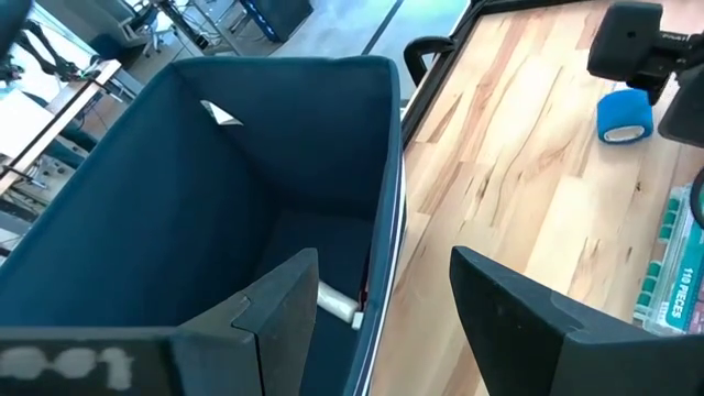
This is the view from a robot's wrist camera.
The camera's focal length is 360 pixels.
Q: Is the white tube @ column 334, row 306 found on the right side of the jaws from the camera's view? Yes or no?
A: no
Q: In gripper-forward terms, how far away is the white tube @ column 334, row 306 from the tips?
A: around 10.4 inches
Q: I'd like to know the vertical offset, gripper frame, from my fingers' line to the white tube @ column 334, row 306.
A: 8.3 inches down
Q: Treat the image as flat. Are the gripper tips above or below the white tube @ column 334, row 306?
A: above
